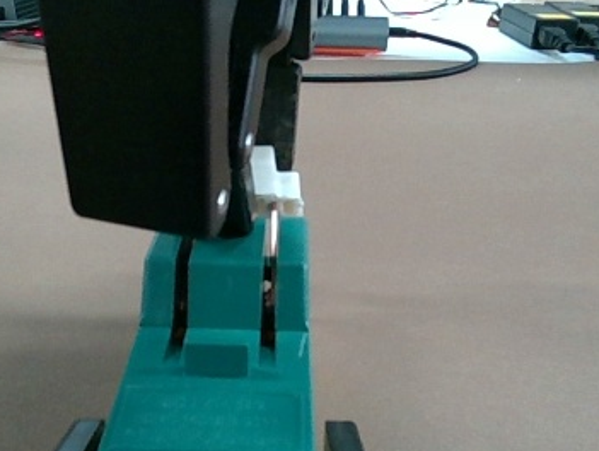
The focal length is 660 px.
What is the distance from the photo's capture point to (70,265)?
0.831 ft

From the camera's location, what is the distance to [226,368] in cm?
14.9

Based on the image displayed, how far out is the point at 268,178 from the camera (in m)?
0.192

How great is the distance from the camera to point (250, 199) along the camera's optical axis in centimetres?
17.3

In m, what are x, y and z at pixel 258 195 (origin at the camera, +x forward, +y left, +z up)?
(0.185, 0.012, 0.008)

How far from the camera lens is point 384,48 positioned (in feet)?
2.047

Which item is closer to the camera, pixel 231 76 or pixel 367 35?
pixel 231 76

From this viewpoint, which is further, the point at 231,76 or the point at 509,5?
the point at 509,5

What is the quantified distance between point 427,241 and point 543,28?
0.485m

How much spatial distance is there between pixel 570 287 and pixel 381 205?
0.309 feet

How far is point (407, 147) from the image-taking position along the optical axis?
0.385 metres

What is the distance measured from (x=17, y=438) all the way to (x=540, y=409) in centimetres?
14.5

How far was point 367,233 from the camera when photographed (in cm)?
28.6

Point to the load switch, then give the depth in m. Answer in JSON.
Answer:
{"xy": [214, 333], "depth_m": 0.156}

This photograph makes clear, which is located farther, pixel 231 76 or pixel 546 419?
pixel 546 419

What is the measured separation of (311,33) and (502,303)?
119 mm

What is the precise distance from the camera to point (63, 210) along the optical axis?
11.65 inches

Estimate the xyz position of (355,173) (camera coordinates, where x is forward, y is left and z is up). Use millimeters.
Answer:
(347, -29, 27)
